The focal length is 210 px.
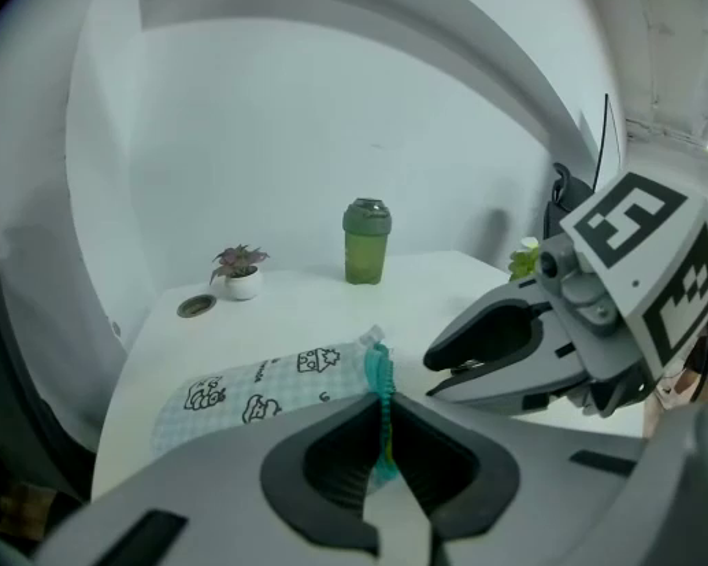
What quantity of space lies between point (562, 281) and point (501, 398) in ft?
0.250

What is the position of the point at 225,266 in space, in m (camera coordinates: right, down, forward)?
(-0.200, -0.026, 0.302)

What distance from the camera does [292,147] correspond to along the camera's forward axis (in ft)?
1.392

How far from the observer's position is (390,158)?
519 mm

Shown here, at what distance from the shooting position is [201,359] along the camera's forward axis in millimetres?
216

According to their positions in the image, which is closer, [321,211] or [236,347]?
[236,347]

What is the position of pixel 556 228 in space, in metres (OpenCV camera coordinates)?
(0.660, -0.194, 0.482)

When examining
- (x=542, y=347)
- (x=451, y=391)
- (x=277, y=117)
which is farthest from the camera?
(x=277, y=117)

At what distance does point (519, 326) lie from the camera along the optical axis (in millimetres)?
123

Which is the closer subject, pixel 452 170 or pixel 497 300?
pixel 497 300

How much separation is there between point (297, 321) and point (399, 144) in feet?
1.734

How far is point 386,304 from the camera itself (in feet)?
1.107

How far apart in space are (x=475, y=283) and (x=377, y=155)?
41.6 cm

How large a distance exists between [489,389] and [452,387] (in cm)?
2.5

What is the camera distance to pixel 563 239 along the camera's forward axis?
0.086 m

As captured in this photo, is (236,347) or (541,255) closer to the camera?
(541,255)

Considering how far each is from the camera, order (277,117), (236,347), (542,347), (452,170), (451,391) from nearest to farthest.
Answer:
(542,347) → (451,391) → (236,347) → (277,117) → (452,170)

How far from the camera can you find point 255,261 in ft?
1.038

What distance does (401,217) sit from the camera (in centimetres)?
61.3

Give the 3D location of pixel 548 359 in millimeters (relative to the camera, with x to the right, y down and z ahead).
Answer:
(100, 40, 75)

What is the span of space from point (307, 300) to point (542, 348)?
319mm

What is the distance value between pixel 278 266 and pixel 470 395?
1.696ft

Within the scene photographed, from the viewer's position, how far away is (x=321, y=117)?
41.3 centimetres
